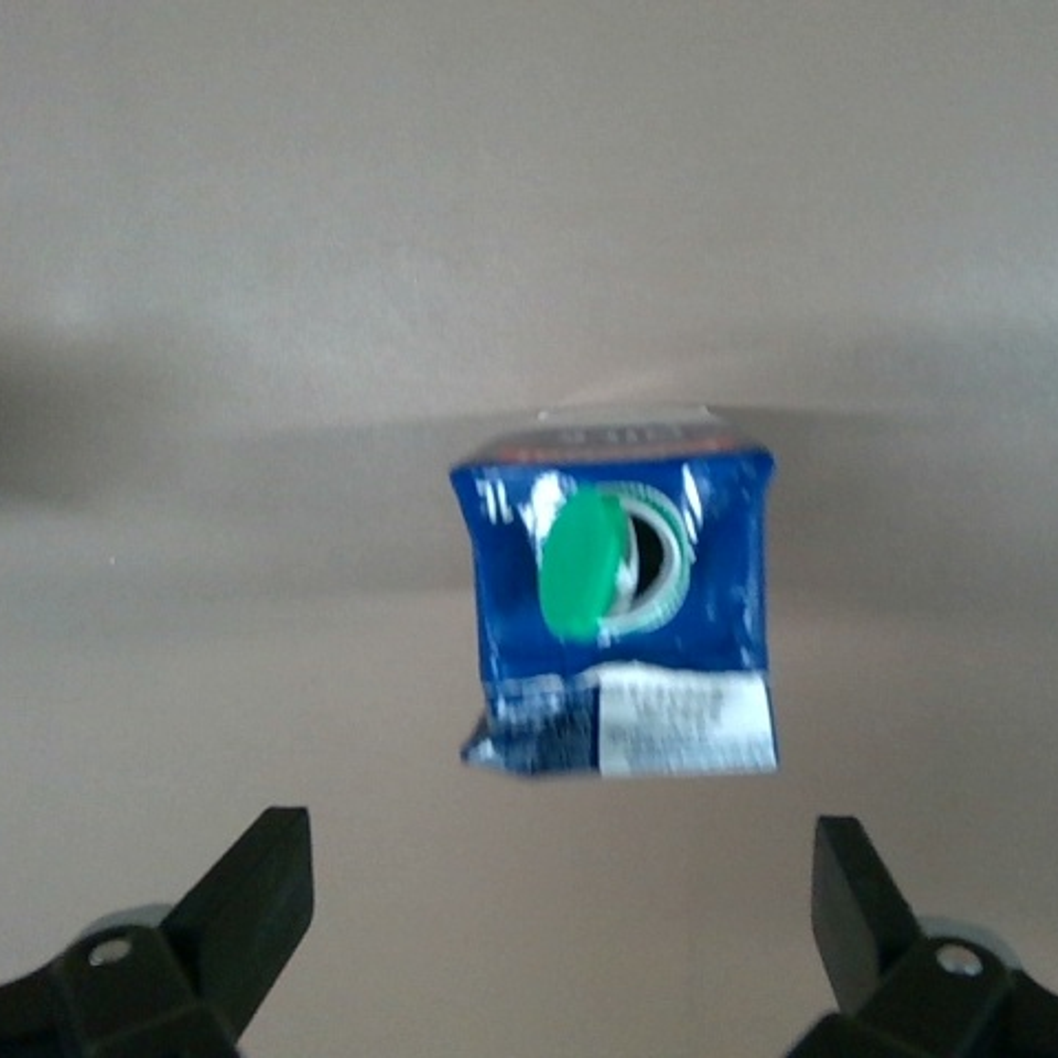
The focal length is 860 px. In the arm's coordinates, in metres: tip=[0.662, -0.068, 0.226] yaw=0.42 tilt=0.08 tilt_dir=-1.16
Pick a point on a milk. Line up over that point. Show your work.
Milk: at (618, 618)
Spot straight below the gripper: (595, 590)
Gap right in the picture ≈ 0.012 m
Gap up in the picture ≈ 0.041 m, ignoring height (the point only appears below the landing spot because of the viewpoint)
Picture right, in the arm's axes = (cos(yaw), sin(yaw)) = (cos(0.42), sin(0.42)) = (0.913, 0.408)
Picture up, in the arm's axes = (-sin(yaw), cos(yaw)) = (-0.408, 0.913)
Move = gap right × picture right + gap up × picture up = 0.012 × (0.913, 0.408) + 0.041 × (-0.408, 0.913) = (-0.006, 0.042) m
Target = tip + move = (0.662, -0.068) + (-0.006, 0.042) = (0.656, -0.026) m
Length of the move = √((-0.006)² + 0.042²) = 0.042 m
Lined up before the move (within 0.02 m)? 0.042 ≥ 0.02, so no
